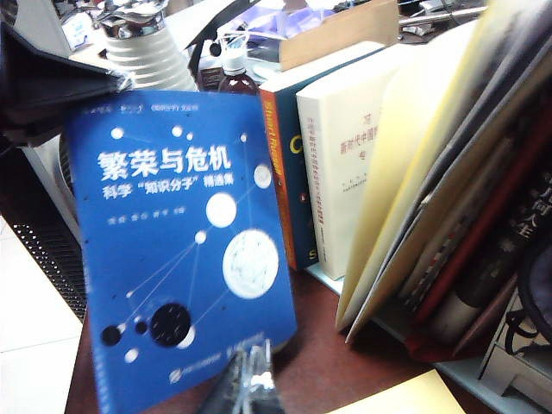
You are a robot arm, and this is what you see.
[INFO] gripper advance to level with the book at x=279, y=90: 0.247 m
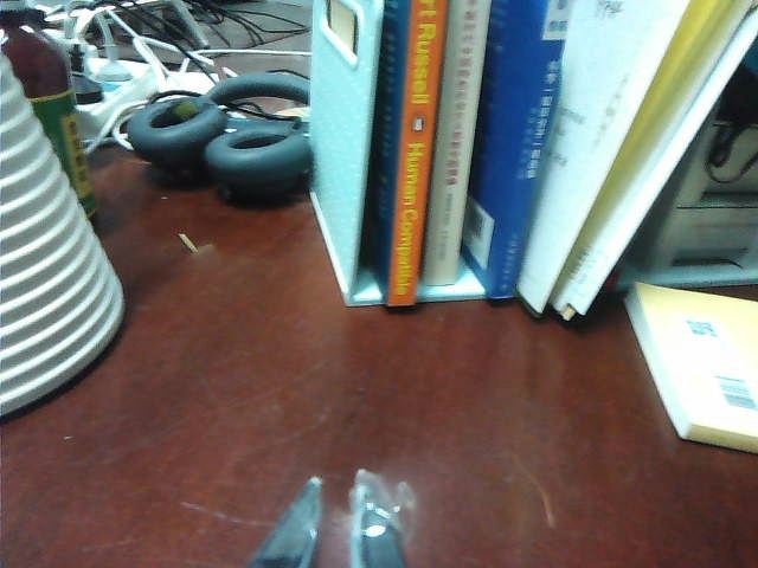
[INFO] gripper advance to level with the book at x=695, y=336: 0.215 m
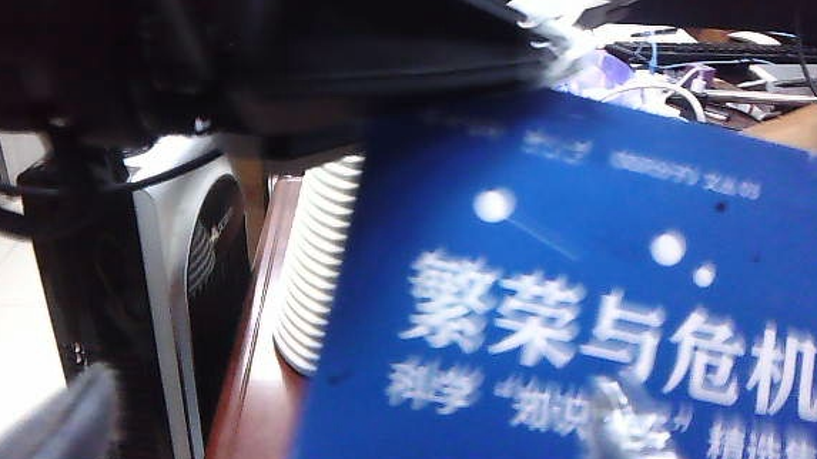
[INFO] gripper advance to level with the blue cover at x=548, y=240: 0.058 m
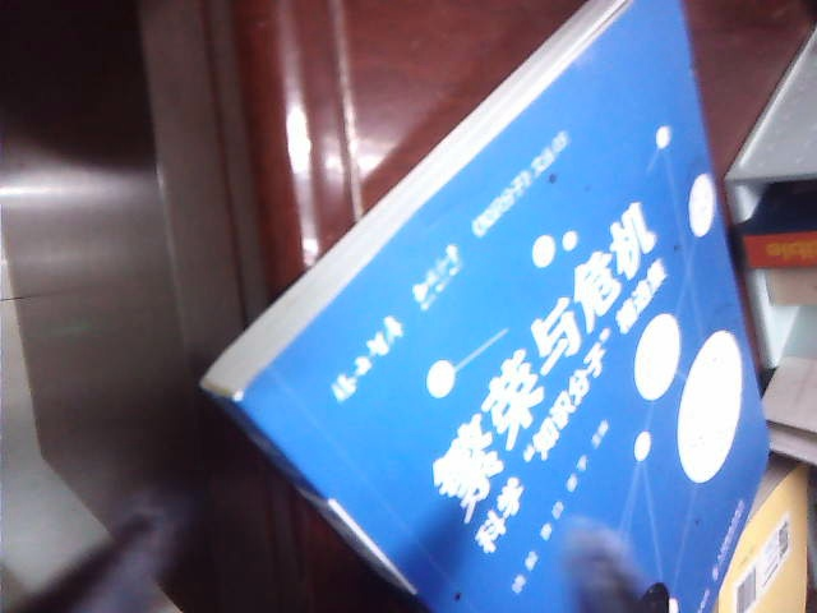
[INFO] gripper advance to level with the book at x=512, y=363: 0.049 m
